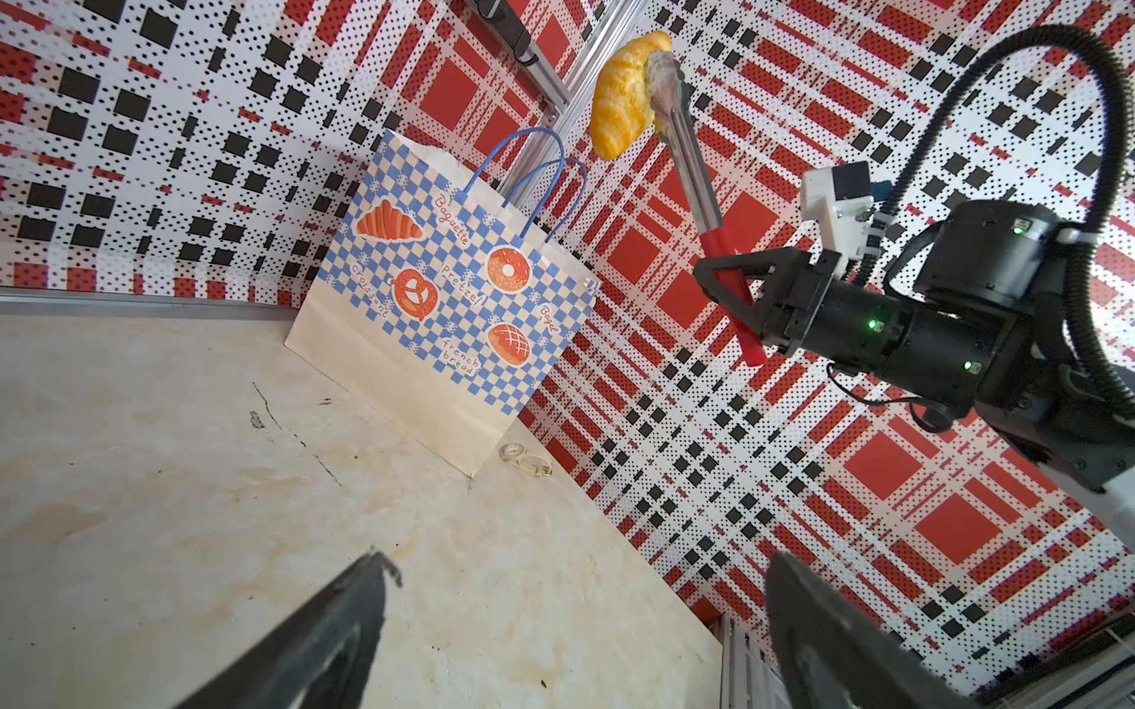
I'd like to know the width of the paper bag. 27.5 cm.
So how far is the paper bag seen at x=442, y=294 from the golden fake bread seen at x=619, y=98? 26.2 cm.
